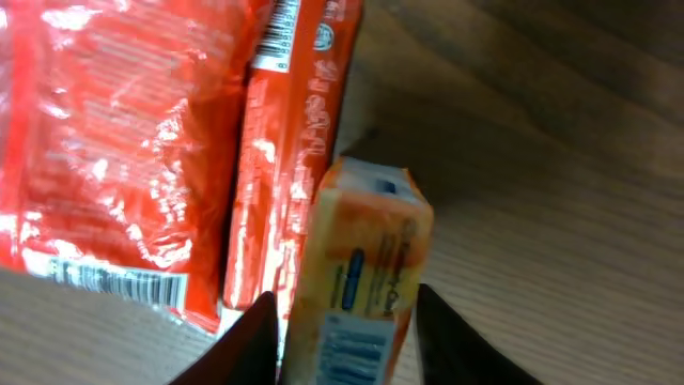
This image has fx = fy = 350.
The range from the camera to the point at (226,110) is 0.100 m.
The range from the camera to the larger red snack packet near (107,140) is 0.091 m.
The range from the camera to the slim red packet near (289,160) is 0.110 m.
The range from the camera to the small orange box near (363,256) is 0.070 m.
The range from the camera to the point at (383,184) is 0.083 m.
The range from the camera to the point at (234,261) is 0.118 m.
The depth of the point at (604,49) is 0.106 m.
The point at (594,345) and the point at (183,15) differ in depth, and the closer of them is the point at (183,15).
